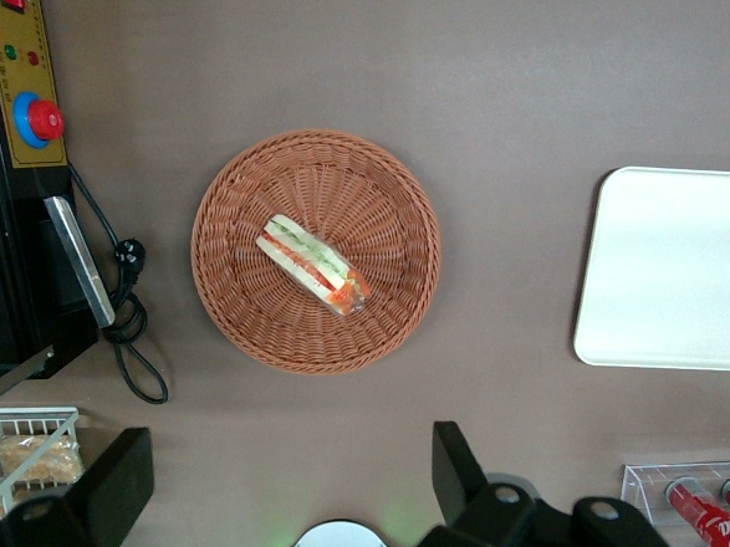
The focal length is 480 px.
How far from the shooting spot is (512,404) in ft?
2.235

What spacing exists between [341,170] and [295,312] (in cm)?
19.0

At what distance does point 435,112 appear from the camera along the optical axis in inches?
22.91

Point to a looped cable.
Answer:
[128, 326]

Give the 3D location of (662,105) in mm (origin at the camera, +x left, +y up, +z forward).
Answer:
(-360, 204, 587)

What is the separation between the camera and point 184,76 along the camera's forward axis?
0.563 metres

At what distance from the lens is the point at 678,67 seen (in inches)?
22.70

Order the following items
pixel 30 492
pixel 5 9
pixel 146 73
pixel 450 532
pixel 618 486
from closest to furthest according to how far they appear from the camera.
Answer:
pixel 450 532
pixel 5 9
pixel 146 73
pixel 30 492
pixel 618 486

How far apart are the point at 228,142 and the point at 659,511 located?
811mm

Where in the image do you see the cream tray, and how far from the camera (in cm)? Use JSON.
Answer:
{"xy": [669, 272], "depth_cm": 63.6}

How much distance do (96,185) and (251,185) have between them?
200mm

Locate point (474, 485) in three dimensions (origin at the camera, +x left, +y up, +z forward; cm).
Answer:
(-2.6, -5.1, 11.6)

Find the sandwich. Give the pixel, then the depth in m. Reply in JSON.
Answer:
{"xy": [315, 265], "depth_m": 0.523}

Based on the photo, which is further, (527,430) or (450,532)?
(527,430)

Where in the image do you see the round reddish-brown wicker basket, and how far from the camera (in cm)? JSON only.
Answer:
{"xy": [253, 326], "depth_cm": 60.7}

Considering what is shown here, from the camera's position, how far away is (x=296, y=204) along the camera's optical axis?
1.938 ft

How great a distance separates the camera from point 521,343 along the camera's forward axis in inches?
25.94

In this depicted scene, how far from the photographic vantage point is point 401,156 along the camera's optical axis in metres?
0.594

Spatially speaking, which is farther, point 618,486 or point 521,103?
point 618,486

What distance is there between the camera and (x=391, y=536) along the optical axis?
0.728m

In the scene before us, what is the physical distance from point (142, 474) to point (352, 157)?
462 mm

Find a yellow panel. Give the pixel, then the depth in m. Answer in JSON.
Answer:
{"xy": [24, 76], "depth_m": 0.493}
